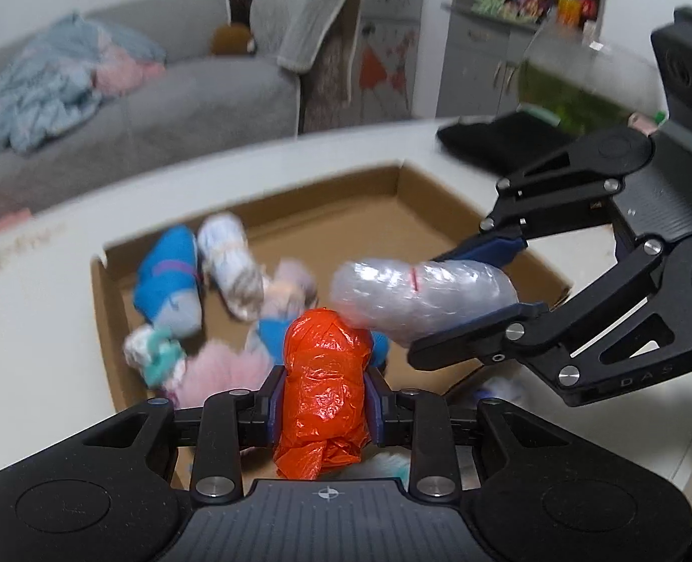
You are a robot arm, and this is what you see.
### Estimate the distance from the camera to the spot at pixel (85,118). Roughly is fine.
In this image, the depth of the spot at pixel (85,118) is roughly 853 millimeters.

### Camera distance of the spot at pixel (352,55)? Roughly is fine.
The range from the camera to the spot at pixel (352,55) is 1190 millimeters.

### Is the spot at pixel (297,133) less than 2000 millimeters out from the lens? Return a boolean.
true

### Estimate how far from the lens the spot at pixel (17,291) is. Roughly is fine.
The z-distance from the camera to the spot at pixel (17,291) is 285 millimeters.

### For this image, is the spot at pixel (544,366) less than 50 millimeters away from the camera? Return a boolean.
false

